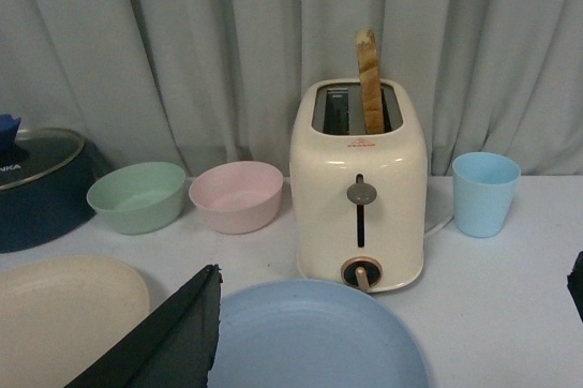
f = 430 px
**Question:** After an up-down flip of the picture, where would the cream toaster sit relative to the blue cup: right or left?
**Answer:** left

**Question:** Which appears later when sweeping across the photo from left to right, the cream toaster or the blue cup?
**Answer:** the blue cup

